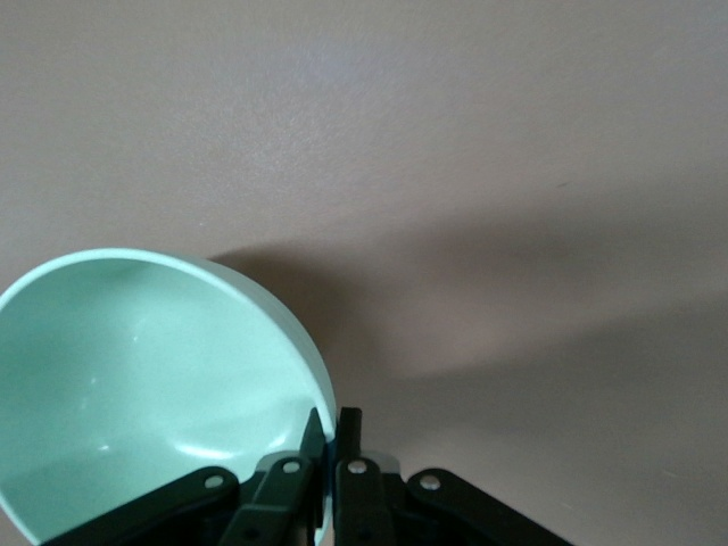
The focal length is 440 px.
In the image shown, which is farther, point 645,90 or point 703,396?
point 703,396

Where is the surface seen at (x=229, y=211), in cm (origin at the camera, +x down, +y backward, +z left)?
(-2.9, -19.8, 6.2)

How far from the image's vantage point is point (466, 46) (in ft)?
0.56

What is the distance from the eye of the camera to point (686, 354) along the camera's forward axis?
184mm

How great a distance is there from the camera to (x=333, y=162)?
188mm

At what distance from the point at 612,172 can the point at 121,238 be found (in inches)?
8.63

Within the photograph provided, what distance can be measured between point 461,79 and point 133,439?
198 mm

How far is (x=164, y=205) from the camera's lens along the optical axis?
0.20 m

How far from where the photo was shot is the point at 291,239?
19.7 centimetres

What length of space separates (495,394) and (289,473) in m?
0.12

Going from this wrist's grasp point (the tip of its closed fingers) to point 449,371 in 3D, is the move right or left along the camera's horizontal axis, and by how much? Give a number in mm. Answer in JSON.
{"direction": "right", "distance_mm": 48}

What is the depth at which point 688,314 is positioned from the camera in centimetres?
18.0

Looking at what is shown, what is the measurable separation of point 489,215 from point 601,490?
138mm

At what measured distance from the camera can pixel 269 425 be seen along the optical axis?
7.50 inches

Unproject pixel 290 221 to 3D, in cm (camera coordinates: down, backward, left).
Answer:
(-2.4, -19.5, 3.4)

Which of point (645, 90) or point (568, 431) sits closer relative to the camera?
point (645, 90)

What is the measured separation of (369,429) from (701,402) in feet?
0.48

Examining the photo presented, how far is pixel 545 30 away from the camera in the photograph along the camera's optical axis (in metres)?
0.17

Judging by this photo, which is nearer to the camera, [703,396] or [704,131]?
[704,131]

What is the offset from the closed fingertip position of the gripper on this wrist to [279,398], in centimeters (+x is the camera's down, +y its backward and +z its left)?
(-0.7, -2.3, 2.6)

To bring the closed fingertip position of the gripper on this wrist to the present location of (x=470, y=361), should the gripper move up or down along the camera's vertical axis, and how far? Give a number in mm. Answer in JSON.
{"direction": "up", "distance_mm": 21}

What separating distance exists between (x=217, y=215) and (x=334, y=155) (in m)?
0.06

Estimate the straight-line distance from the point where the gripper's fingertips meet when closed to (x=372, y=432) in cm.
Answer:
5.2

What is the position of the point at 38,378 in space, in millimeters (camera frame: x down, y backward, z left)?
(37, -156, 117)

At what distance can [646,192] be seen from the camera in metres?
0.17
